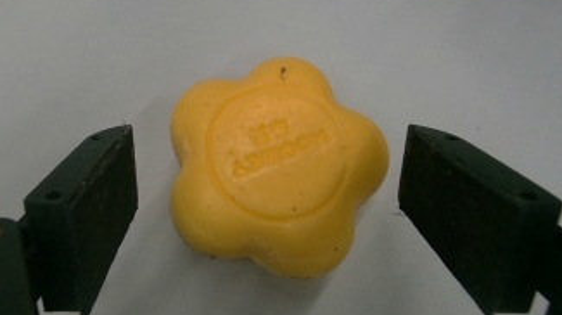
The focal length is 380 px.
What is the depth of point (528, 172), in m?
0.132
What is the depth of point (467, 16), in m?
0.158
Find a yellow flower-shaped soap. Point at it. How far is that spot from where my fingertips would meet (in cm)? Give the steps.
Where the fingertips would meet: pixel (260, 151), depth ~ 11.4 cm
Yellow flower-shaped soap: pixel (282, 154), depth ~ 9.6 cm
Forward = object depth - fingertip depth = 9.6 - 11.4 = -1.8 cm
Right of the fingertips ~ 0.4 cm
Down from the fingertips ~ 0.0 cm
Straight-line distance = sqrt(forward**2 + right**2 + down**2) = sqrt((-1.8)**2 + 0.4**2 + 0.0**2) = 1.8 cm
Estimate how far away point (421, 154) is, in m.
0.088
